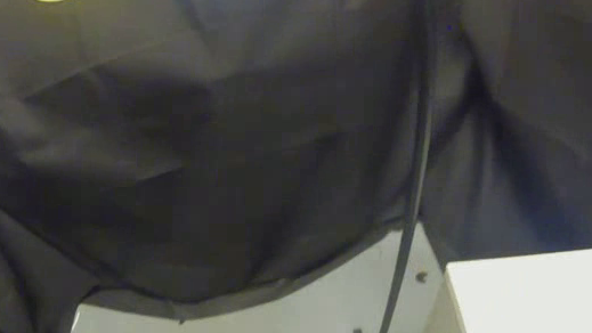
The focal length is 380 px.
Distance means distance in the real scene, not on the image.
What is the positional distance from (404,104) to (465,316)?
75.1 centimetres

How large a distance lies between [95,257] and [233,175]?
0.540 meters

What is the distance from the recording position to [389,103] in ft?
3.290

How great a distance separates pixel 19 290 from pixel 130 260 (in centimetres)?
43.2

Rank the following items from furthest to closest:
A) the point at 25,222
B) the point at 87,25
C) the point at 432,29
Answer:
the point at 25,222
the point at 87,25
the point at 432,29

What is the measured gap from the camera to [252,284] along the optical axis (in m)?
1.133

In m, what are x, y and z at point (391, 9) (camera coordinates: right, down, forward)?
(0.259, -0.487, 0.871)

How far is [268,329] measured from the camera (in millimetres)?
1010

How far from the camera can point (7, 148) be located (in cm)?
72.8

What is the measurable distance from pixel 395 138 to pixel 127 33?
0.781m

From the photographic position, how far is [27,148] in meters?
0.741

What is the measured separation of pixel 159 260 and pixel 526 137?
44.44 inches

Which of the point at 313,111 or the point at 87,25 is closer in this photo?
the point at 87,25

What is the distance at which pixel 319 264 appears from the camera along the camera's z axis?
1.169m

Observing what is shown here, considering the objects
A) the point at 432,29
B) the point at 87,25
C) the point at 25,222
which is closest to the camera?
the point at 432,29

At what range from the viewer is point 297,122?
3.087ft

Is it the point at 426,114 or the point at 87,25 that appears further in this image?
the point at 87,25

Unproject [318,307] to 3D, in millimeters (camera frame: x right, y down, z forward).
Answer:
(80, 490, 1057)

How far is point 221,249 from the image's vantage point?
1.042 metres

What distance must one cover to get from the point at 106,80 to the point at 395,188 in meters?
0.900

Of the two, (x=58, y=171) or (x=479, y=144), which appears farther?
(x=479, y=144)

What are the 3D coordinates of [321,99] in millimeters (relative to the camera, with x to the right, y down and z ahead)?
(67, -198, 934)

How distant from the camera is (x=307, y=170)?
101.8 centimetres
